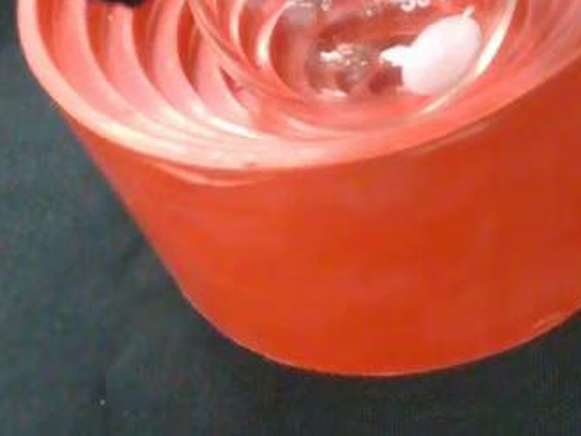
Check the length of the small white stir bar.
Estimated 13 mm.

Estimate depth: the red ribbed stand.
Approximately 135 mm.

Find the distance between the small white stir bar and the camera.
Around 150 mm.

